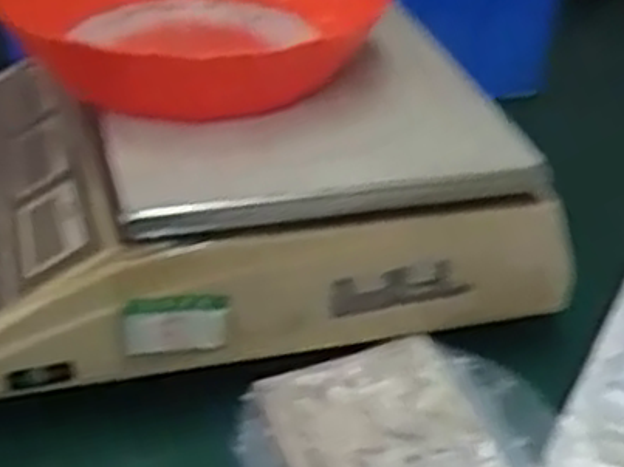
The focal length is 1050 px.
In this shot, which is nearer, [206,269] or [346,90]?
[206,269]

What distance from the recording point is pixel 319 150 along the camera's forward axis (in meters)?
0.50

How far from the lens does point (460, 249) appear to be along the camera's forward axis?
515 millimetres

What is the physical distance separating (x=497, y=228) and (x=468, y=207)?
21 millimetres

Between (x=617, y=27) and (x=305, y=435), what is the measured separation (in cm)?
64.3

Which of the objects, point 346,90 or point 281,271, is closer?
point 281,271

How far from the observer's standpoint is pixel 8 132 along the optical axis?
58.3cm

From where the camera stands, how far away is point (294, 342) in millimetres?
515

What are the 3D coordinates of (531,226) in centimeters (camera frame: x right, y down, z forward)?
(10.9, -0.3, 51.8)

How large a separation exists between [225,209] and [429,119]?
0.417ft

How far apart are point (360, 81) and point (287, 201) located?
0.11 metres

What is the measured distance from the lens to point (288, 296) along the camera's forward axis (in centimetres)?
49.8

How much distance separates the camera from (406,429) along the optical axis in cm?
48.6

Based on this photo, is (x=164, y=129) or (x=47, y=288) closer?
(x=47, y=288)

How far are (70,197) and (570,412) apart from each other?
0.876ft

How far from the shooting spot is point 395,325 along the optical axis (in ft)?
1.73

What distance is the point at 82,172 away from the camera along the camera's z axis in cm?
52.9

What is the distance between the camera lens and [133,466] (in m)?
0.53

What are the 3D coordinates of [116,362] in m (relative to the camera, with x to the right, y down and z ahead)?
(-0.090, 0.060, 0.485)

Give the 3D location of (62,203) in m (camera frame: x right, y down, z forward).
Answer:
(-0.121, -0.014, 0.513)

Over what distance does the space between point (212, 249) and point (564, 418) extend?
19.1 centimetres
